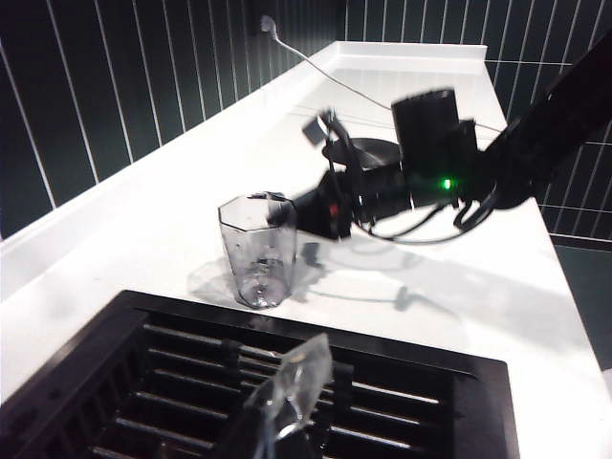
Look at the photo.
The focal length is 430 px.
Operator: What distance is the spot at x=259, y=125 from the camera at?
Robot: 102.8 cm.
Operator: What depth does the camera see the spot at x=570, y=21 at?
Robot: 160.3 cm.
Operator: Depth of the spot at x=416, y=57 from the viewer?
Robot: 177.4 cm.
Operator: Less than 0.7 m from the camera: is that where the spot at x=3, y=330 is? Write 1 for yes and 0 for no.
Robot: 1
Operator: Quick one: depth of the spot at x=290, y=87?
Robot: 126.9 cm.
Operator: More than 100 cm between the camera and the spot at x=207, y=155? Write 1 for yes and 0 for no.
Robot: 0
